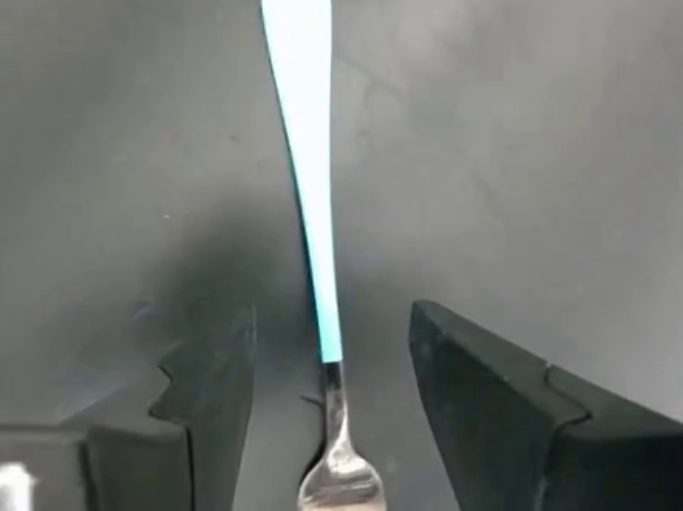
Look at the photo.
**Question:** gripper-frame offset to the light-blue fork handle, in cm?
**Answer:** 1 centimetre left, 7 centimetres up and 6 centimetres forward.

